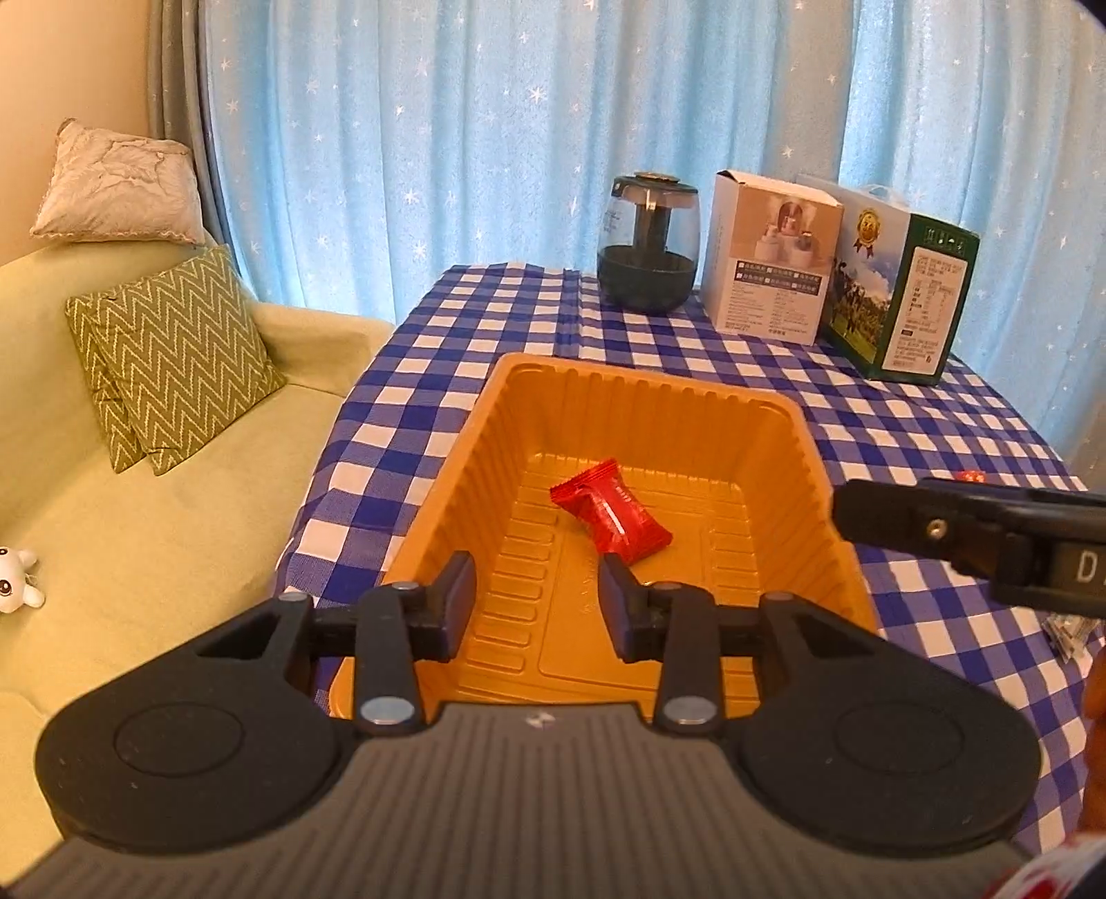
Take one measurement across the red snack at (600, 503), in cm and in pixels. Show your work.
True size ≈ 6.2 cm
Opposite edges: (578, 474), (642, 557)
Size in the image = √((642 - 578)² + (557 - 474)²) = 105 px
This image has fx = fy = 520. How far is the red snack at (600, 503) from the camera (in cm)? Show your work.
Distance = focal length × true size / size in the image = 520 × 6.2 / 105 = 30.7 cm
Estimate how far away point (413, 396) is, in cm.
42.1
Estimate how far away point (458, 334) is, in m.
0.527
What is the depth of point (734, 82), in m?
0.678
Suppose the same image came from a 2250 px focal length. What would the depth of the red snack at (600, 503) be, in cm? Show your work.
Distance = focal length × true size / size in the image = 2250 × 6.2 / 105 = 132.9 cm
